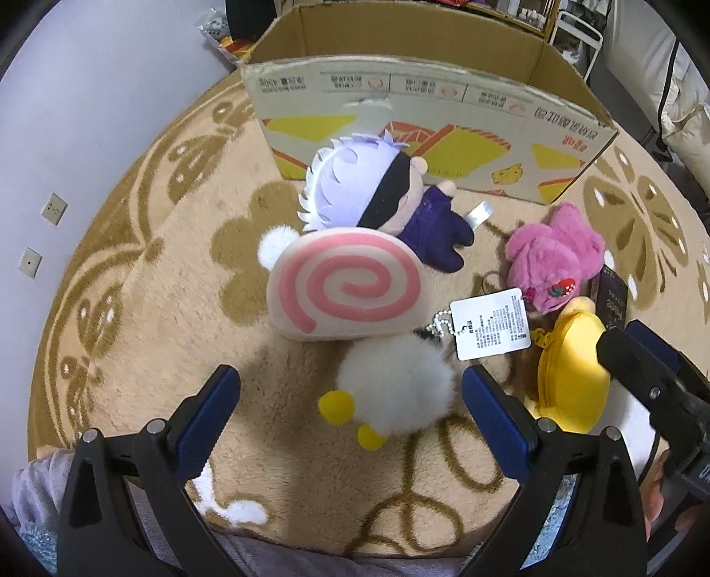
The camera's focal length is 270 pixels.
Q1. The white fluffy duck plush at column 395, row 395 is less than 6 cm from camera, true?
[1] Yes [2] No
A1. [2] No

Q2. Is the cardboard box at column 426, row 111 less than 31 cm from the camera?
[1] No [2] Yes
A2. [2] Yes

Q3. If you stretched a string from the cardboard box at column 426, row 111 straight to the spot at pixel column 260, row 206, how long would it be?
[1] 13.9 cm [2] 8.1 cm [3] 4.8 cm
A3. [1] 13.9 cm

Q4. What is the depth value of the spot at pixel column 350, row 523?
[1] 58.0 cm [2] 13.0 cm [3] 122.3 cm [4] 27.5 cm
A4. [2] 13.0 cm

Q5. between the spot at pixel column 259, row 130 and the spot at pixel column 178, row 113 which is further from camera
[1] the spot at pixel column 259, row 130 [2] the spot at pixel column 178, row 113
A5. [2] the spot at pixel column 178, row 113

Q6. What's the distance from my viewpoint to the spot at pixel column 260, row 206?
[1] 32.5 cm [2] 53.1 cm [3] 19.9 cm
A6. [3] 19.9 cm

Q7. Check whether the distance from the camera to the spot at pixel column 506, row 405 exceeds 3.5 cm.
[1] Yes [2] No
A7. [1] Yes

Q8. Estimate the distance between the camera and the spot at pixel column 225, row 141.
[1] 24.1 cm [2] 16.0 cm
A8. [1] 24.1 cm

